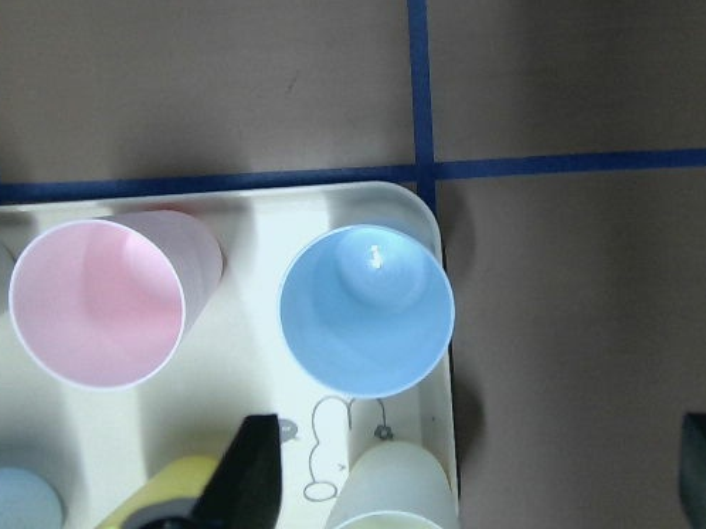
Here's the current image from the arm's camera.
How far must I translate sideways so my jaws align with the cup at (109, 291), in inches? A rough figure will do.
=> 7 in to the left.
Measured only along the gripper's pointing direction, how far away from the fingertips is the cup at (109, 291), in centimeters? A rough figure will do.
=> 18 cm.
